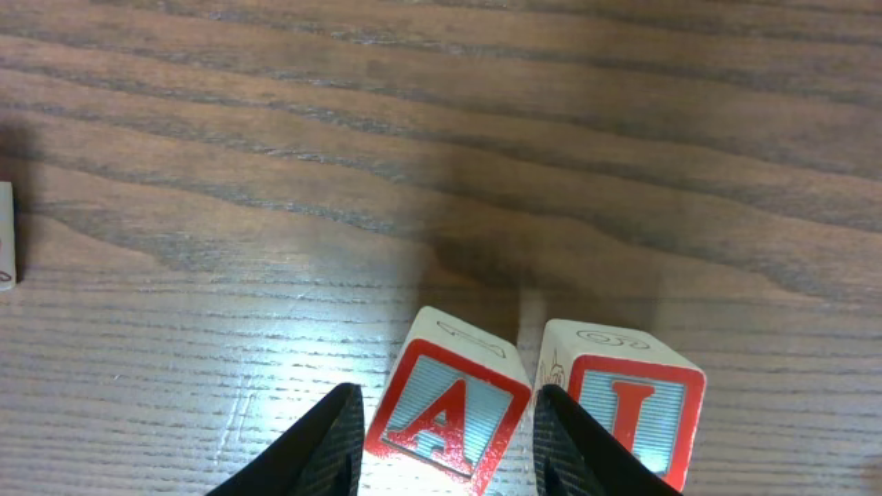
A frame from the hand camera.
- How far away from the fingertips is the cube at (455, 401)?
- About 0.004 meters straight-line.
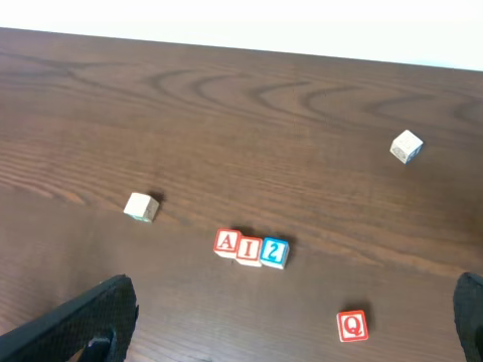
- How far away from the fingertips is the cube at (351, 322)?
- About 0.305 meters straight-line.
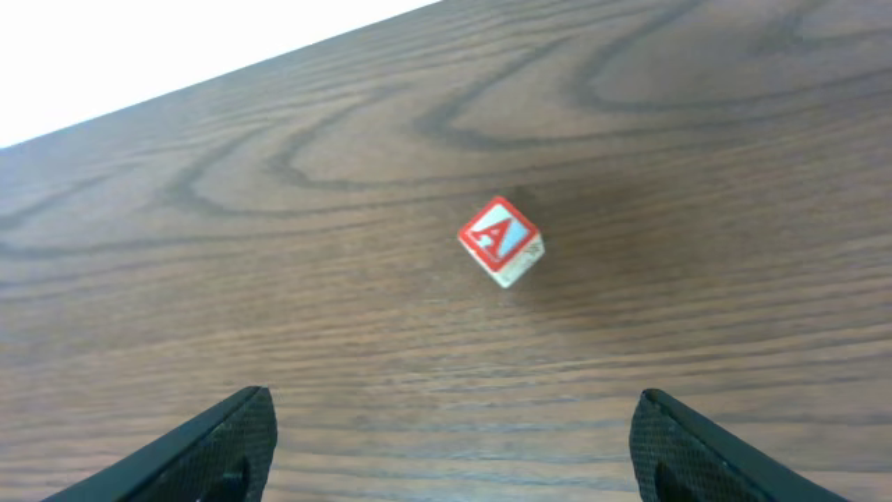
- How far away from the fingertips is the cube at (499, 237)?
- About 0.134 meters straight-line.
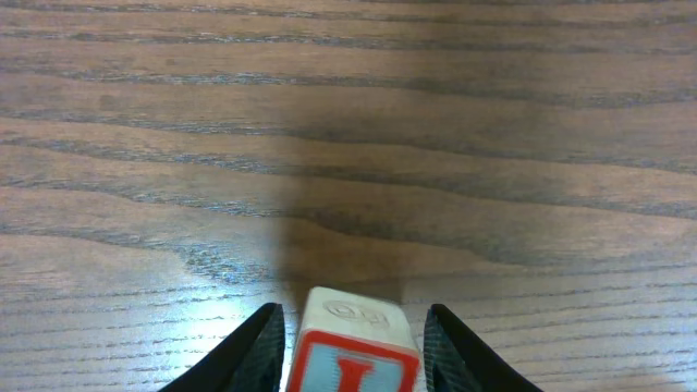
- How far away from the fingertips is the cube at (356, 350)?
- About 0.012 meters straight-line.
